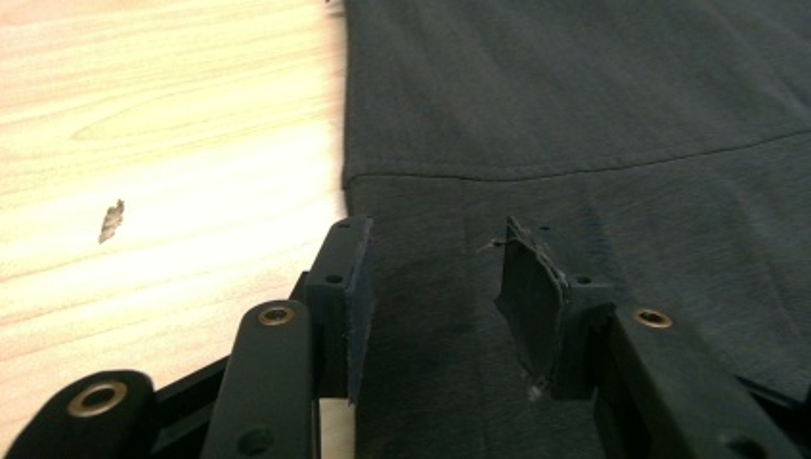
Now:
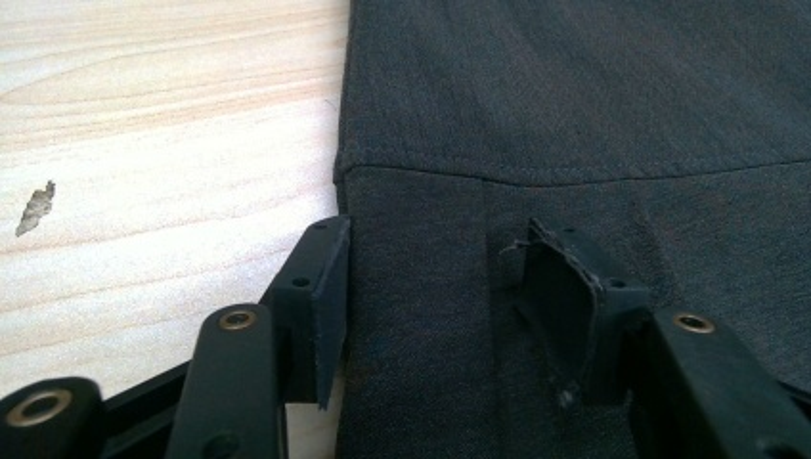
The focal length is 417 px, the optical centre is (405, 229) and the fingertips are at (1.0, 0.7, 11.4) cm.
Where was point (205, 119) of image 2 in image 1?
[236, 143]
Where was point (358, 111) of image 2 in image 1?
[358, 131]
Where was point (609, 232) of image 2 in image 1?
[563, 215]
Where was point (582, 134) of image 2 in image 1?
[541, 138]
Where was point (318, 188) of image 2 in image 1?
[330, 194]
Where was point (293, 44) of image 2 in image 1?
[301, 77]
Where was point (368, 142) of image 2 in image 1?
[367, 155]
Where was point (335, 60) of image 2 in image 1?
[337, 88]
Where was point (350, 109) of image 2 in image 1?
[352, 130]
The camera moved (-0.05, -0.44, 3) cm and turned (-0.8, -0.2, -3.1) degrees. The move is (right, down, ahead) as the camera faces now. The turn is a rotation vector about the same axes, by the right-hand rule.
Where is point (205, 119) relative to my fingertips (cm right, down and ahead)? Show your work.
Match in image 1: (236, 143)
Lens distortion: small
Corrected for the turn = (236, 143) rotated by (0.8, 0.2, 3.1) degrees = (242, 128)
Parallax in x = 242 - 205 = 37 px
Pixels from centre = 242 - 405 = -163 px
Depth = (focal length × move right - pixels from centre × move ahead) / parallax = (417 × (-0.05) - (-163) × 3) / 37 = (-20.85 - (-489)) / 37 = 468.15 / 37 = 12.7 cm
Right of the camera = (x - centre x) × depth / focal length = (205 - 405) × 12.7 / 417 = -6.1 cm
Down from the camera = (y - centre y) × depth / focal length = (119 - 229) × 12.7 / 417 = -3.4 cm
From the fingertips = (right, down, depth) - fingertips = (-6.1, -3.4, 12.7) - (1.0, 0.7, 11.4) = (-7.1, -4.1, 1.3) cm
Between the fingers? no
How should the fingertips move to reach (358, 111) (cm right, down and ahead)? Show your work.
Match in image 1: (358, 131)
Lens distortion: small
Corrected for the turn = (358, 131) rotated by (0.8, 0.2, 3.1) degrees = (365, 123)
Parallax in y = 123 - 111 = 12 px
Pixels from centre = 123 - 229 = -106 px
Depth = (focal length × move down - pixels from centre × move ahead) / parallax = (417 × (-0.44) - (-106) × 3) / 12 = (-183.48 - (-318)) / 12 = 134.52 / 12 = 11.2 cm
Right of the camera = (x - centre x) × depth / focal length = (358 - 405) × 11.2 / 417 = -1.3 cm
Down from the camera = (y - centre y) × depth / focal length = (111 - 229) × 11.2 / 417 = -3.2 cm
From the fingertips = (right, down, depth) - fingertips = (-1.3, -3.2, 11.2) - (1.0, 0.7, 11.4) = (-2.3, -3.9, -0.2) cm
Between the fingers? no
